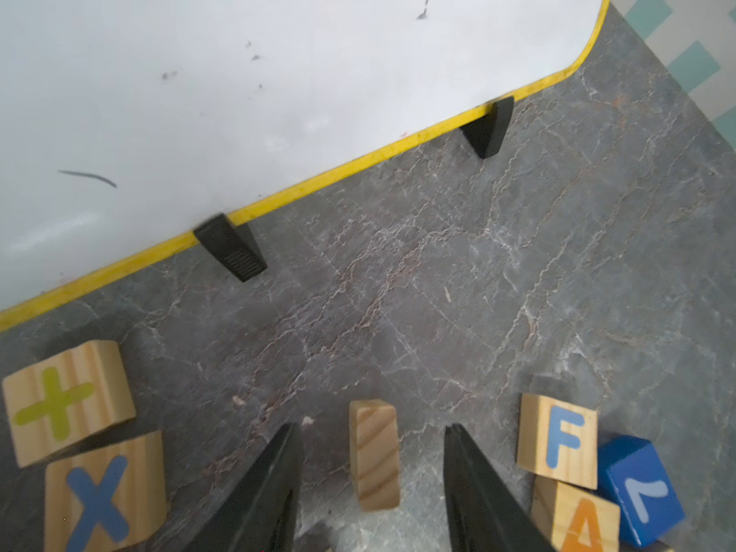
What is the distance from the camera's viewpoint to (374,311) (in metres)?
0.15

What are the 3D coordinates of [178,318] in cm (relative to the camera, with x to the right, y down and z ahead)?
(-8.2, 1.7, 13.5)

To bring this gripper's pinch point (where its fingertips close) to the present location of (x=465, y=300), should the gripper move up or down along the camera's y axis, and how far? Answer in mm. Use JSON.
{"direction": "up", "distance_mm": 36}

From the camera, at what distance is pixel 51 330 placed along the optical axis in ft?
0.41

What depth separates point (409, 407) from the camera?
0.465ft

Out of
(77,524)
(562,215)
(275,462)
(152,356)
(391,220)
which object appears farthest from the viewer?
(562,215)

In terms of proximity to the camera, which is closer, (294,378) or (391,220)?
(294,378)

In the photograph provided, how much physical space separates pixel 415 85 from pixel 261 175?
0.07 meters

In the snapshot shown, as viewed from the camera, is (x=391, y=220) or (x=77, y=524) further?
(x=391, y=220)

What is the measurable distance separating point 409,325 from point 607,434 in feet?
0.37

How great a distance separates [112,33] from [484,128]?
16.3cm

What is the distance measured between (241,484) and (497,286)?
5.55 inches

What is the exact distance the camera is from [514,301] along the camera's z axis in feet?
0.54

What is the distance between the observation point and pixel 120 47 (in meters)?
0.08

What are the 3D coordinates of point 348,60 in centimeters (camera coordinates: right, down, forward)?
(-0.7, -7.2, 10.8)

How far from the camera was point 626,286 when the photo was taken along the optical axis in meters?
0.18

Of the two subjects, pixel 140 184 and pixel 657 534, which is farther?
pixel 657 534

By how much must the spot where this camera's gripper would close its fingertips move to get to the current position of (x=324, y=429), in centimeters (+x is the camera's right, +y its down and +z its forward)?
(-1.9, 1.3, 3.7)

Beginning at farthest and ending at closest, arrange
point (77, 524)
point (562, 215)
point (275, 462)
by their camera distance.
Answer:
1. point (562, 215)
2. point (77, 524)
3. point (275, 462)

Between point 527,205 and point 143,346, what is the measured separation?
0.21m

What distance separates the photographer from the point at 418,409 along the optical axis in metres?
0.14

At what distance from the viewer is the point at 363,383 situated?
0.14 metres

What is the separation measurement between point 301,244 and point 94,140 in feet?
0.27

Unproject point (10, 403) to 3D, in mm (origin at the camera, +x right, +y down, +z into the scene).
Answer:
(-122, 41, 107)

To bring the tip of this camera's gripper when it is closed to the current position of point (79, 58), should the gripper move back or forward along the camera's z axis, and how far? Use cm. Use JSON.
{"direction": "back", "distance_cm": 2.2}

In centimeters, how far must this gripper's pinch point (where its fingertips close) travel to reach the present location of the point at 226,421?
6.7

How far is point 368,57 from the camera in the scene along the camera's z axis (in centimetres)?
11.1
